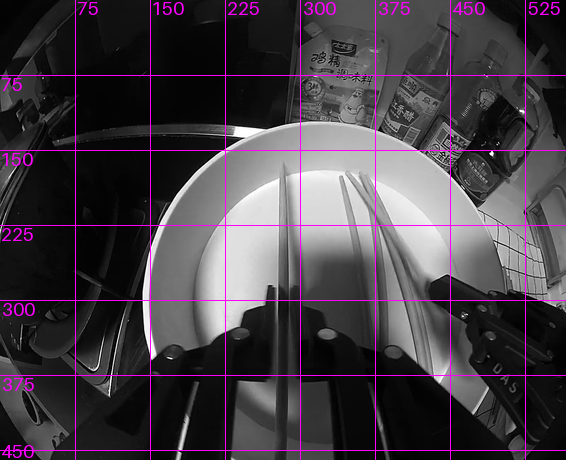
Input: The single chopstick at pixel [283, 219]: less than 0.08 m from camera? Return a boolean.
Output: False
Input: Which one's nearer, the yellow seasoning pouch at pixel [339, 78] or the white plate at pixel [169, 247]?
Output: The white plate, I think.
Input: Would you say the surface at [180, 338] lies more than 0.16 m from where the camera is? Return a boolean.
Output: False
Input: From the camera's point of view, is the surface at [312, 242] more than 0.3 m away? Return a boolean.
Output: False
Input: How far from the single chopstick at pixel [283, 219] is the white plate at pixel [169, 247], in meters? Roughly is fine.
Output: Roughly 0.10 m in a straight line.
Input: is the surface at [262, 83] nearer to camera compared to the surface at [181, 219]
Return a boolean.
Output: False
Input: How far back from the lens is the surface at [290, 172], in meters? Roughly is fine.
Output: About 0.21 m from the camera.
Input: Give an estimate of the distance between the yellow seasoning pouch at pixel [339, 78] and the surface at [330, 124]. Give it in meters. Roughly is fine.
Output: Just about 0.13 m.
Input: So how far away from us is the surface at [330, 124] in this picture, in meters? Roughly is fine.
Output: That's 0.18 m.
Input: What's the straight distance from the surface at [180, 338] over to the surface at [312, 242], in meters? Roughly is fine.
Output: approx 0.13 m
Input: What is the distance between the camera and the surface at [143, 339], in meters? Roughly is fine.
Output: I'd estimate 0.16 m.
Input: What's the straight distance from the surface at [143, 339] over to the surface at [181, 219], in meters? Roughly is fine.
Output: Estimated: 0.12 m.
